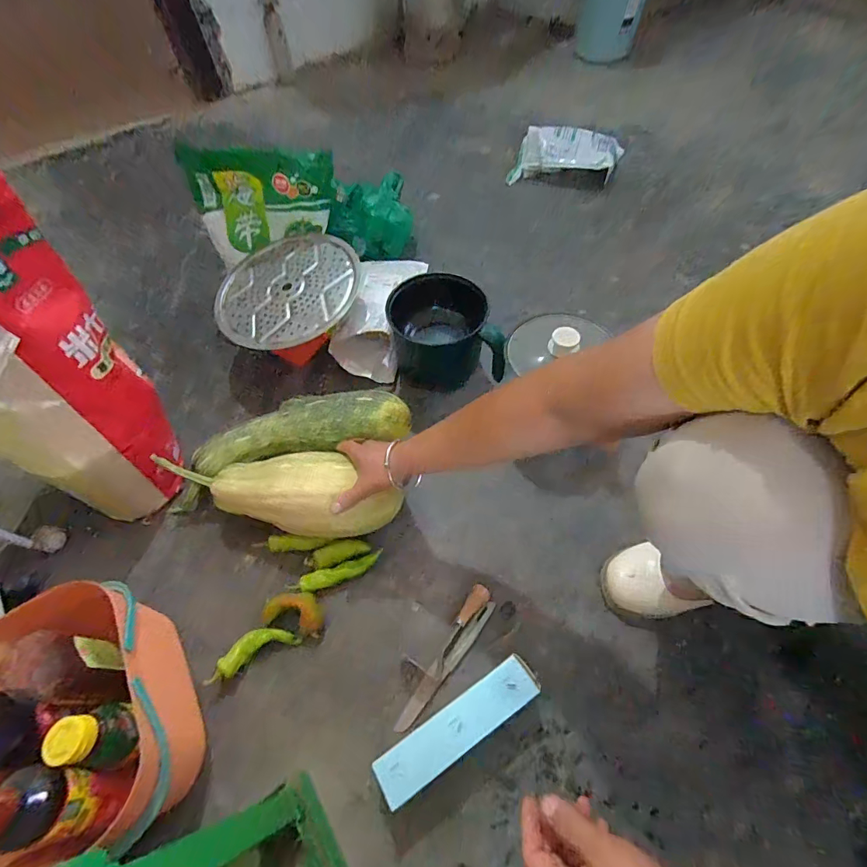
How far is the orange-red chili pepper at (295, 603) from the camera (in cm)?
60.4
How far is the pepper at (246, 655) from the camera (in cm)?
58.5
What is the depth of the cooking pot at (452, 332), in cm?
79.0
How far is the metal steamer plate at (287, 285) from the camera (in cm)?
80.9
